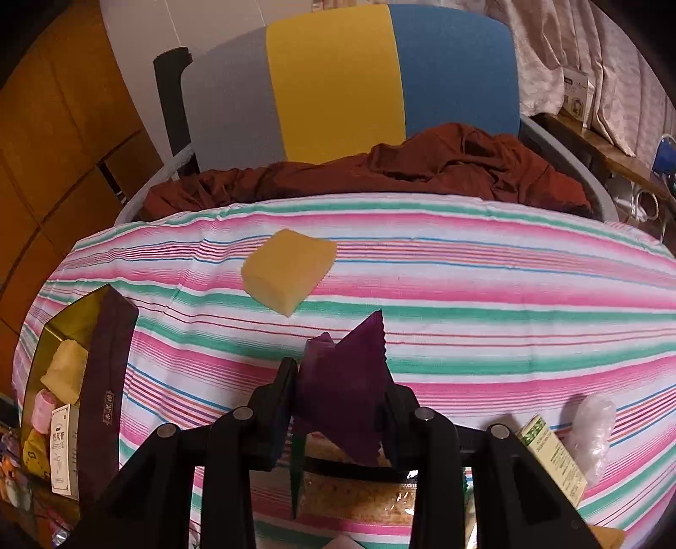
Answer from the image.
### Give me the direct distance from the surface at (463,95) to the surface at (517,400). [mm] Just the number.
780

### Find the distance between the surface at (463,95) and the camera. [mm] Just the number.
504

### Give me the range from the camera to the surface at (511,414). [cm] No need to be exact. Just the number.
14

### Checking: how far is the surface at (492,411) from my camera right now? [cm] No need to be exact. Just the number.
14

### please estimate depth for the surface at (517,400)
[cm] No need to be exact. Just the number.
14

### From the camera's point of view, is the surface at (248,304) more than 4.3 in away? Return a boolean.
True

